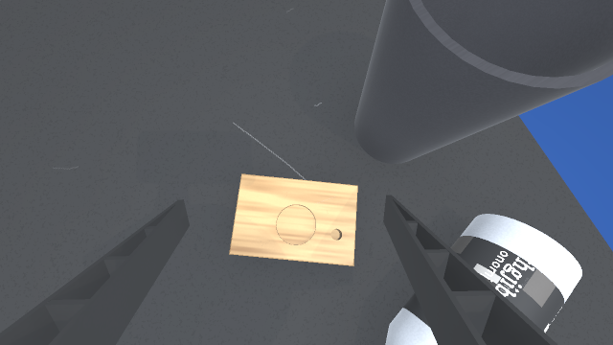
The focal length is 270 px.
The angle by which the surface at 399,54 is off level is 85 degrees.
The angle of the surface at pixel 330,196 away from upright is 90 degrees.
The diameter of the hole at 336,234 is 0.6 centimeters.
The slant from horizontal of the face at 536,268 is 10 degrees.
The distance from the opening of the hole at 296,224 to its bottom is 0.4 centimeters.
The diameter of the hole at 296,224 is 2.1 centimeters.
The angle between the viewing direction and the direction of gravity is 14 degrees.
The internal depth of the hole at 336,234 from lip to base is 0.8 centimeters.
